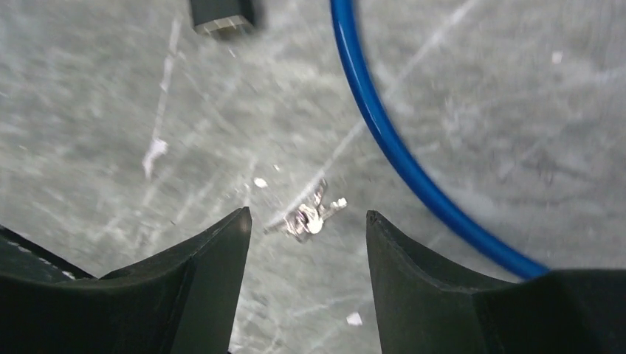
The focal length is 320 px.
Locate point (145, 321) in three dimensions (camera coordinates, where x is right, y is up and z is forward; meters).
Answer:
(-0.033, -0.027, 0.060)

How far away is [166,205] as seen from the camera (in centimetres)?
23.1

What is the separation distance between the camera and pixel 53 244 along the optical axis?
0.271 meters

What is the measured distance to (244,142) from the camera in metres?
0.205

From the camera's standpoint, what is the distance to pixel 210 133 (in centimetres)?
21.1

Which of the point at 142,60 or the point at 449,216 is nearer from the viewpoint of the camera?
the point at 449,216

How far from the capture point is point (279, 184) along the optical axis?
20.3 centimetres

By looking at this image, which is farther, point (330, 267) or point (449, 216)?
point (330, 267)

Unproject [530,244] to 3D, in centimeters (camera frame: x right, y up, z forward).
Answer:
(11.3, -3.7, 16.9)

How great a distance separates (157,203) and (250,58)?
12.5 centimetres

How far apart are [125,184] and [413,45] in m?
0.221

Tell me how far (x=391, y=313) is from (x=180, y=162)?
0.180 metres

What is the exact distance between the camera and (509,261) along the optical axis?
166 mm

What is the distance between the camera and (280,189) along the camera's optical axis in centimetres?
20.4

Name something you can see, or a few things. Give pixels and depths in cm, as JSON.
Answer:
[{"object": "keys", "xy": [310, 219], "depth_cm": 20.2}]

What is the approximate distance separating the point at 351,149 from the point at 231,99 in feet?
0.271

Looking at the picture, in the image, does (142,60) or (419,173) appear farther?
(142,60)

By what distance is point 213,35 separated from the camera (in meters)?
0.198
